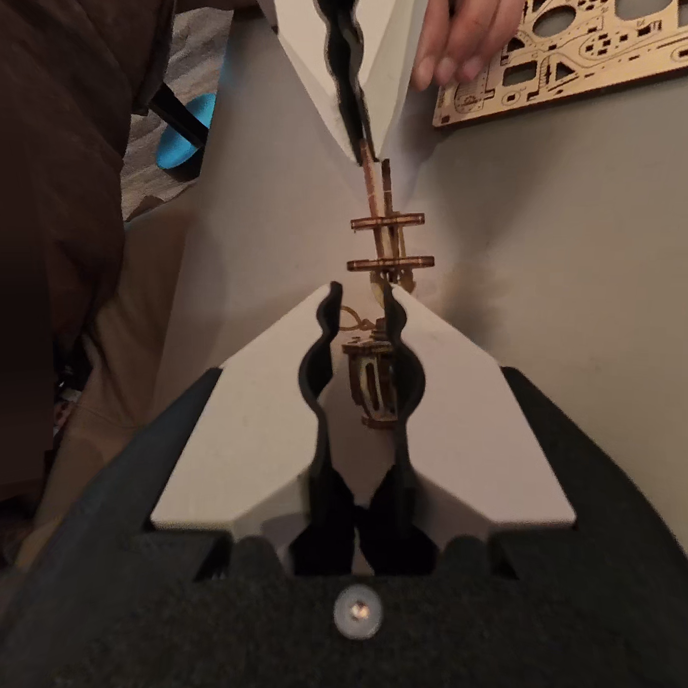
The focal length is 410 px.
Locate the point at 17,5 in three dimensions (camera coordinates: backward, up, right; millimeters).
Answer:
(-300, 245, -234)

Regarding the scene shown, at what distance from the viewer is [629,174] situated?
0.166 meters

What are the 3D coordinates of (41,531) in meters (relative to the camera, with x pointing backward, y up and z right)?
(-0.347, -0.148, -0.239)

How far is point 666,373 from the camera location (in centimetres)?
14.1

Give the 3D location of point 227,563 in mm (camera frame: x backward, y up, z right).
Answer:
(-65, -33, -17)

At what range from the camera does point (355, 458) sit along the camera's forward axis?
0.197 m

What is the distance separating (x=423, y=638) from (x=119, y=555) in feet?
0.145

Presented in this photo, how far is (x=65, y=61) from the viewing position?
335mm

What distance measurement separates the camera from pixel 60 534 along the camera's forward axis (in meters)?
0.066

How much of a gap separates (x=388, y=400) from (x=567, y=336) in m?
0.079

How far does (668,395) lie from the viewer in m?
0.138

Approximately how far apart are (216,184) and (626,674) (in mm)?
362

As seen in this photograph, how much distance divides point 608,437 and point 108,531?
0.154m

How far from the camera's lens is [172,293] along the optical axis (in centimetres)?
41.1

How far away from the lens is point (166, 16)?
0.379 meters

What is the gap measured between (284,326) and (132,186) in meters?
2.265

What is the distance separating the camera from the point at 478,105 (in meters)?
0.213
